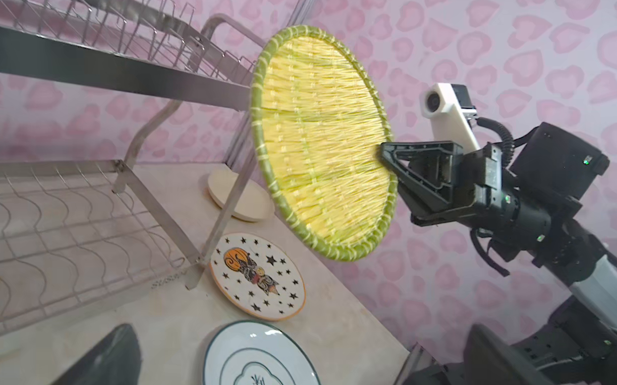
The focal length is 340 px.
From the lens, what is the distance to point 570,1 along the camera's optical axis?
0.68 m

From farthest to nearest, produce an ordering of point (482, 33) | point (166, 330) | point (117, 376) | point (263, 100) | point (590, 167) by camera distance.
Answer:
point (482, 33) → point (166, 330) → point (590, 167) → point (263, 100) → point (117, 376)

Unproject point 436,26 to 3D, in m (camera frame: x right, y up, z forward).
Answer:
(0.313, 0.382, 0.801)

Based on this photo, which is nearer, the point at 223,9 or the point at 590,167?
the point at 590,167

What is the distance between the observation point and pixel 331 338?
2.344ft

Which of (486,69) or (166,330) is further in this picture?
(486,69)

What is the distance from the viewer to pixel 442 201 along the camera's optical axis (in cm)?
32.1

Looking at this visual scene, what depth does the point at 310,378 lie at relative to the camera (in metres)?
0.59

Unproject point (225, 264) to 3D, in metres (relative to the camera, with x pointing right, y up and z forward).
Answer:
(-0.169, -0.132, 0.695)

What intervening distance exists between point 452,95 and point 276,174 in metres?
0.24

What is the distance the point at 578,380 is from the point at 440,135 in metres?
0.37

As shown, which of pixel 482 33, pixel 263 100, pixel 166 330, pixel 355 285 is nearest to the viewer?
pixel 263 100

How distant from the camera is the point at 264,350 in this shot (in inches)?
23.18

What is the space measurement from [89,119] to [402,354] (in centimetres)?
83.5

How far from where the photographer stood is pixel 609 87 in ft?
2.18

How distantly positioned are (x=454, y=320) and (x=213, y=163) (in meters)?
0.79

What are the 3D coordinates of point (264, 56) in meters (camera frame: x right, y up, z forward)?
(-0.030, 0.086, 0.217)

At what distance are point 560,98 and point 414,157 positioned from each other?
0.57 metres

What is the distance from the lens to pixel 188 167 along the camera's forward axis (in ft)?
3.08

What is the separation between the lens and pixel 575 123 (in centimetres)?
69.4

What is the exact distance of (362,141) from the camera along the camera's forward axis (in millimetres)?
308

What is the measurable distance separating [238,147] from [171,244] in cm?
48.7

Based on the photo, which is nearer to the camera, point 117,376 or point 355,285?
point 117,376
